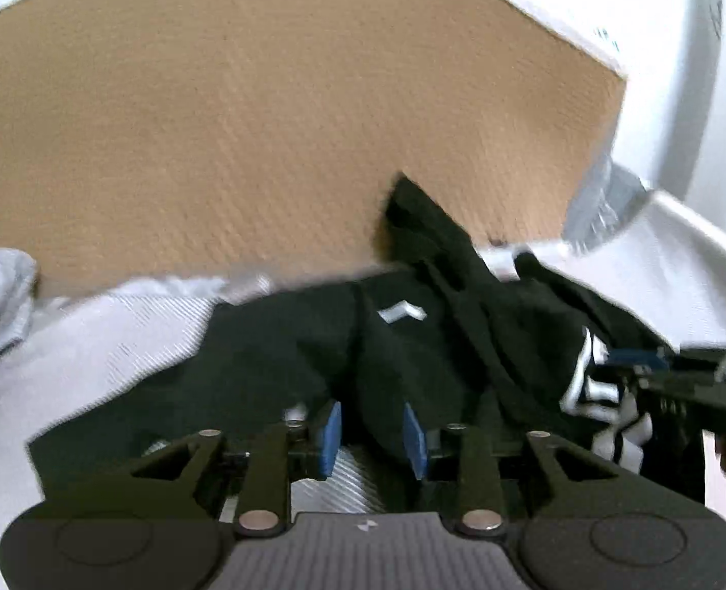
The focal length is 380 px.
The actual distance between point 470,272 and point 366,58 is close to twenty-seven centimetres.
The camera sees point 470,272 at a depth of thirty-nine centimetres.
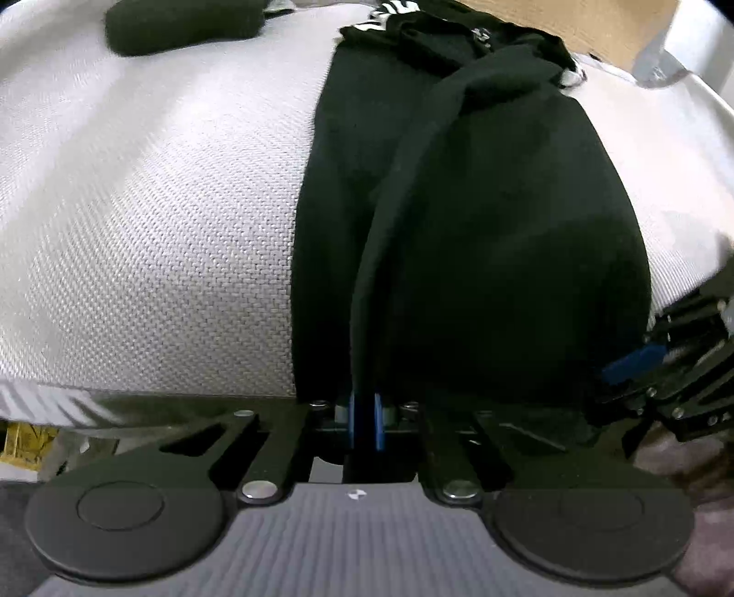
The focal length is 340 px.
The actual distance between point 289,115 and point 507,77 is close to fifteen centimetres.
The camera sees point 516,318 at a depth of thirteen centimetres.
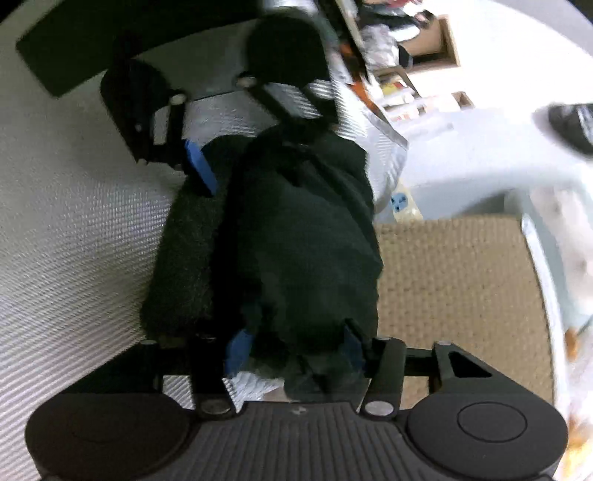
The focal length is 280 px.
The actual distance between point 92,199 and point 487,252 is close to forty-three centimetres.
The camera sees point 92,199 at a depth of fourteen centimetres.
